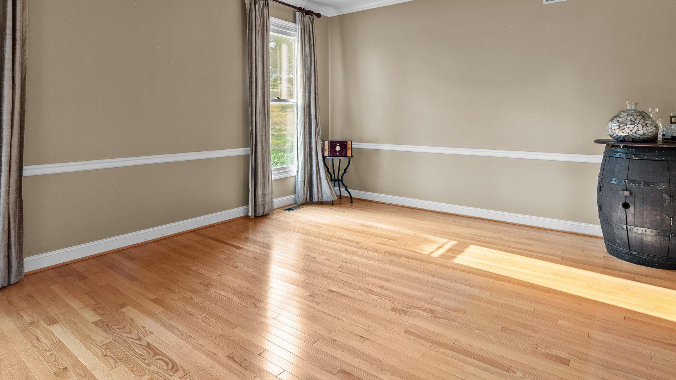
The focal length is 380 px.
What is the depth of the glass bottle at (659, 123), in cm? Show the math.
Edges: (652, 107), (661, 141)
True size ≈ 30.2 cm
Apparent size = √((661 - 652)² + (141 - 107)²) = 35 px
Distance = focal length × true size / apparent size = 380 × 30.2 / 35 = 327.9 cm
